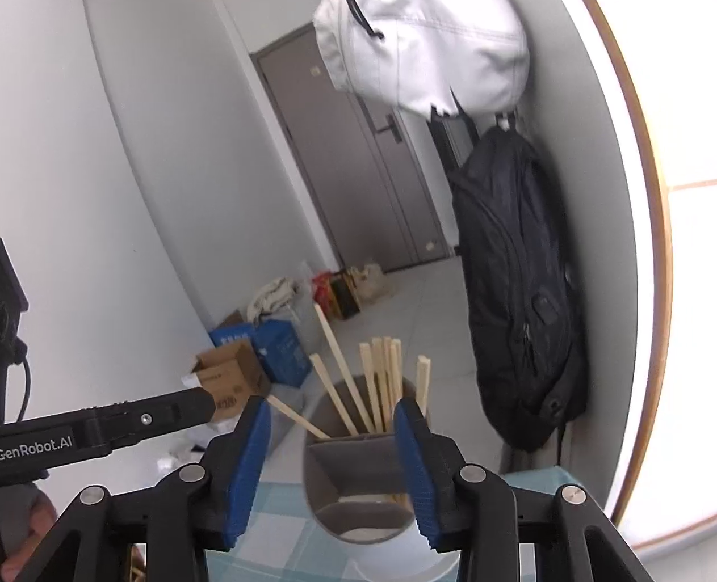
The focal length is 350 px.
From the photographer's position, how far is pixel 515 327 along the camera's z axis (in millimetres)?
385

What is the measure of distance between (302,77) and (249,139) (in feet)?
2.19

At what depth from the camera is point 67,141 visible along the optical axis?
888 millimetres

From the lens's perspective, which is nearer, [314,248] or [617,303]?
[617,303]

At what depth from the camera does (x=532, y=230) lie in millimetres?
360

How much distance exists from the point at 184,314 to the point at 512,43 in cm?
142.2

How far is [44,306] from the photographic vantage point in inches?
30.15

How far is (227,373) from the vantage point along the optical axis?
1147mm

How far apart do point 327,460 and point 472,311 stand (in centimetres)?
26.1

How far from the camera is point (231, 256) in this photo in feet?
5.71

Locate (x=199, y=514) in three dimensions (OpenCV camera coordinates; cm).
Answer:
(-3.6, 5.1, 6.2)

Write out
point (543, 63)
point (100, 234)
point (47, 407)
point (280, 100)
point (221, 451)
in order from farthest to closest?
1. point (280, 100)
2. point (100, 234)
3. point (47, 407)
4. point (543, 63)
5. point (221, 451)

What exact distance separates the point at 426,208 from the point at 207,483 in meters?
2.50

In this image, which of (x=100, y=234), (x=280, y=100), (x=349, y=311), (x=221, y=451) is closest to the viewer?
(x=221, y=451)

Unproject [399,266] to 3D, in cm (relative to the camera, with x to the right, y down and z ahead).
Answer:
(31.7, -18.9, 266.6)

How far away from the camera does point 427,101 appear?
346 millimetres

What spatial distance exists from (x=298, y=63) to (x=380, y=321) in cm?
197.6

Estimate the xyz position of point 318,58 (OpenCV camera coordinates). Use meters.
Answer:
(-0.254, -1.716, 2.147)

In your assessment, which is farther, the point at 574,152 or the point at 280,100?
the point at 280,100

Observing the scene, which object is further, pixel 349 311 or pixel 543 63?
pixel 349 311

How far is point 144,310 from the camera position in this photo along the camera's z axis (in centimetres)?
114.5

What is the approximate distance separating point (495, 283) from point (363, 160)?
2.24m

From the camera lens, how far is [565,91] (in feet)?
0.74
